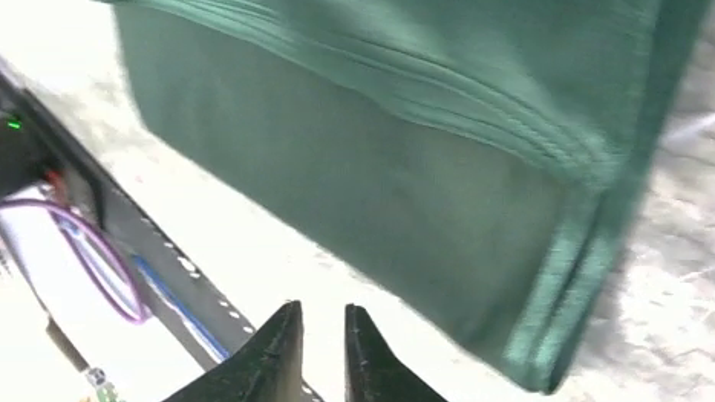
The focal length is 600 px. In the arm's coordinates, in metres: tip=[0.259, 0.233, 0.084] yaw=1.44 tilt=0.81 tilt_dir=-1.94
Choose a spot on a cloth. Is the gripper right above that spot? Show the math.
Cloth: at (430, 71)
Where the gripper would land: (481, 206)
Gap right in the image ≈ -0.021 m
Gap up in the image ≈ 0.038 m
Image right, in the arm's axes = (cos(yaw), sin(yaw)) = (cos(1.44), sin(1.44)) = (0.130, 0.991)
Image up, in the arm's axes = (-sin(yaw), cos(yaw)) = (-0.991, 0.130)
Move = gap right × image right + gap up × image up = -0.021 × (0.130, 0.991) + 0.038 × (-0.991, 0.130) = (-0.040, -0.016) m
Goal = tip + move = (0.259, 0.233) + (-0.040, -0.016) = (0.219, 0.217) m
Distance to move = √((-0.040)² + (-0.016)²) = 0.043 m
Lined up (within 0.02 m)? 0.043 ≥ 0.02, so no
